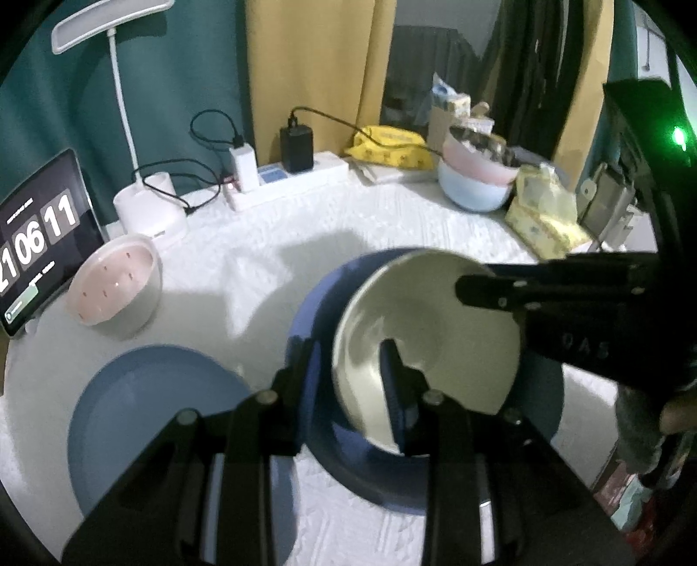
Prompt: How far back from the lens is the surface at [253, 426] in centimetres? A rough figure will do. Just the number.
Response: 6

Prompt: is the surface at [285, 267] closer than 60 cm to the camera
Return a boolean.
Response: True

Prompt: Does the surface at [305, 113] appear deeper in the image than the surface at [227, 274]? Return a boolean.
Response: True

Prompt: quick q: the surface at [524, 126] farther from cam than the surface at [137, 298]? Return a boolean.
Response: True

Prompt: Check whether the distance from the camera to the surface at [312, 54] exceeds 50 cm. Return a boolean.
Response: False

